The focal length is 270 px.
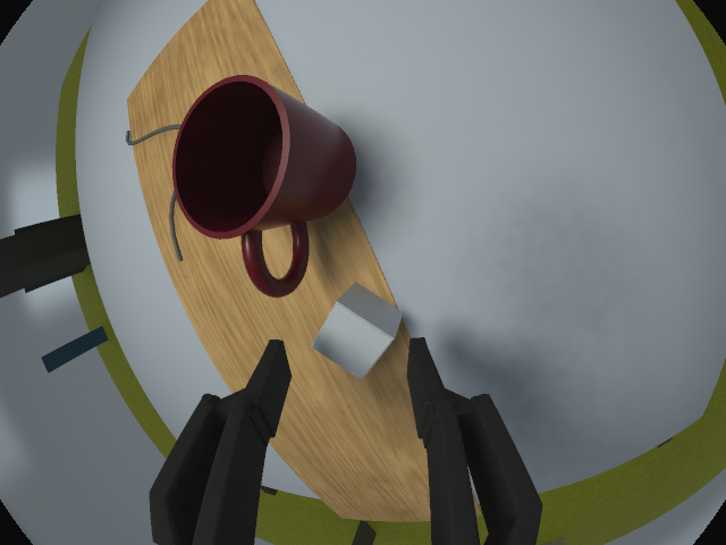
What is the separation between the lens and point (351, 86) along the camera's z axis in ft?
0.470

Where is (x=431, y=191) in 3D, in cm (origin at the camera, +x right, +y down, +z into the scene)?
(4.1, -4.8, 15.0)

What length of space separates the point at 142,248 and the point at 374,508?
17.66 inches

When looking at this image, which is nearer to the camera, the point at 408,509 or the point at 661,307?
the point at 661,307

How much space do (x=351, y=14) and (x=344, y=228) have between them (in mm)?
161

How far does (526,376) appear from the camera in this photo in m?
0.162

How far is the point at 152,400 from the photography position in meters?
0.371

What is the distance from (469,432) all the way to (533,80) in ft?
0.635

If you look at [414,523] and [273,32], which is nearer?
[273,32]

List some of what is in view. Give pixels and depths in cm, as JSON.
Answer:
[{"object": "mug", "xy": [245, 168], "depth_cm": 15.2}, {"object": "block", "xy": [357, 330], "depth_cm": 14.3}]

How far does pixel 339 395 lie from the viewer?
0.209 metres

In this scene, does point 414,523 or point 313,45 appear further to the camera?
point 414,523

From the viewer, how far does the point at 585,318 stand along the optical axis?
0.456 feet

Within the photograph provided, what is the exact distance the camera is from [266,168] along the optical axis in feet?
0.552

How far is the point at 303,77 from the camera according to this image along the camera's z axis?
0.149 m

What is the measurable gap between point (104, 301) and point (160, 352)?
21.2 centimetres

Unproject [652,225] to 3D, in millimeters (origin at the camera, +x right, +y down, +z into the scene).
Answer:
(206, -34, 106)

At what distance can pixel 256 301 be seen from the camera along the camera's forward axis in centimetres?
20.6
